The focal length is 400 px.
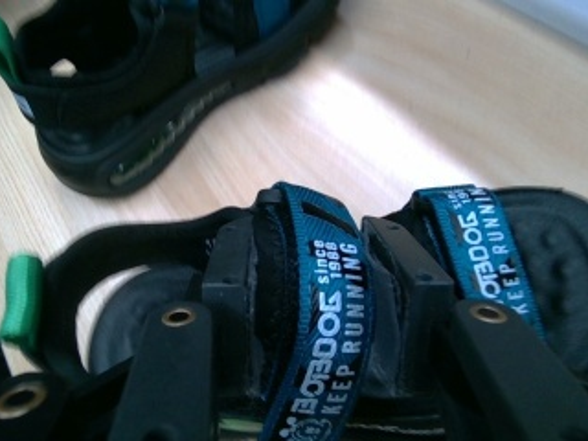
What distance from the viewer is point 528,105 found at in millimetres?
190

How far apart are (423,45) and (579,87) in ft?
0.244

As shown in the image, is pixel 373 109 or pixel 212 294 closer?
pixel 212 294

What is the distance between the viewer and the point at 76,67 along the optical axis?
202 mm

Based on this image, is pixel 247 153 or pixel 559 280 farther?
pixel 247 153

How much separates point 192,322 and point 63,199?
0.632 feet

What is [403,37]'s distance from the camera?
0.713 feet

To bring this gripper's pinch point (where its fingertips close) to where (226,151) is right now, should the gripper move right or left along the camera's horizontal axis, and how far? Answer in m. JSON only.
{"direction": "left", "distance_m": 0.039}

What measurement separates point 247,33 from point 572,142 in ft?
0.520

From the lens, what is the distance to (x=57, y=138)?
0.190 metres

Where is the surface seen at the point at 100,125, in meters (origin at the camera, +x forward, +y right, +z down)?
(0.189, -0.095, -0.046)

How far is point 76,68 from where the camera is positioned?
204 mm

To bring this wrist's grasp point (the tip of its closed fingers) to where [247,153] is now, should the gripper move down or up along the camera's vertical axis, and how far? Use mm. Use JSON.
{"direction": "up", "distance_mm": 44}

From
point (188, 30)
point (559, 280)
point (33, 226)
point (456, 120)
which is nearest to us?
point (559, 280)

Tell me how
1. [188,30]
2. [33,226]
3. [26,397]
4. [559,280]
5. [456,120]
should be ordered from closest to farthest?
[26,397] → [559,280] → [188,30] → [456,120] → [33,226]

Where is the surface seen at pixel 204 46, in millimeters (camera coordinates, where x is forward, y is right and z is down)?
(203, -46, -89)

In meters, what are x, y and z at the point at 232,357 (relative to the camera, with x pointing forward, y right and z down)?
(0.074, -0.012, 0.026)

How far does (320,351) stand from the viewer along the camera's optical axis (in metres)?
0.081

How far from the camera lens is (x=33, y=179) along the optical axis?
0.749 feet

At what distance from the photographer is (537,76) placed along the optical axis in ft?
0.639

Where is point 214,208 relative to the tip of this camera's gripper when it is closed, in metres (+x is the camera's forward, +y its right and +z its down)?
(0.087, -0.044, -0.015)

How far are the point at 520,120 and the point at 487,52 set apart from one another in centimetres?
4.2

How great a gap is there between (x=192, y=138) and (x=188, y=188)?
30 millimetres

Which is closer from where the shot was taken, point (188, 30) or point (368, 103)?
point (188, 30)

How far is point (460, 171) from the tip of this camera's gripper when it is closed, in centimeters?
10.6

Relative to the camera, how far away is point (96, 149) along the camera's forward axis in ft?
0.618
